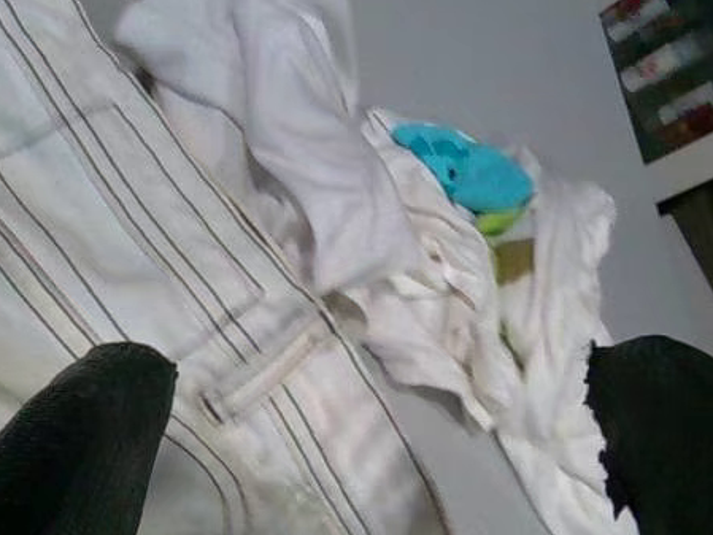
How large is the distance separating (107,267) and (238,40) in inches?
4.57

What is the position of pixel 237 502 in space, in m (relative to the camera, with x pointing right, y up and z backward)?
(-0.037, -0.072, -0.190)

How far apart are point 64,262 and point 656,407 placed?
0.518 feet

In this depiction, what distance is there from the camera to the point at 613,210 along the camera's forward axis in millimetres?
447

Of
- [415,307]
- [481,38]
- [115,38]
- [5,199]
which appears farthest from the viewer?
[481,38]

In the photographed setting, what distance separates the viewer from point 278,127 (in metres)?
0.25

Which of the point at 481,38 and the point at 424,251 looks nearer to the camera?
the point at 424,251

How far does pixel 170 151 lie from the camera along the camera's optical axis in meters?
0.22

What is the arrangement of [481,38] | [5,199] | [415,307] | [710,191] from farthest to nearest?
[710,191] > [481,38] > [415,307] > [5,199]

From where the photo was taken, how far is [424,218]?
0.35 m

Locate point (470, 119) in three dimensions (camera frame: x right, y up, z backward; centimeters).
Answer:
(7.8, 10.2, -45.6)

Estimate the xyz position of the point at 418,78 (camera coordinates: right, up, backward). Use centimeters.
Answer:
(3.9, 12.4, -43.1)

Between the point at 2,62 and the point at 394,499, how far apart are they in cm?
18.4

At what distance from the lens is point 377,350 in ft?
1.03

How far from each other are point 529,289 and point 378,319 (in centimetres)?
9.0

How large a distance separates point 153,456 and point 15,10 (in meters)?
0.16

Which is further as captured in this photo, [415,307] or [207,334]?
[415,307]

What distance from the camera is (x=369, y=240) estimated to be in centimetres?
25.3

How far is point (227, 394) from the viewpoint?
0.650ft

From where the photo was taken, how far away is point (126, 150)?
0.20 meters

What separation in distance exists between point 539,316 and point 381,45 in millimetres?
201

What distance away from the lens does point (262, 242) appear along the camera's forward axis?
22.9cm

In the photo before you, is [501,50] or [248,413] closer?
[248,413]
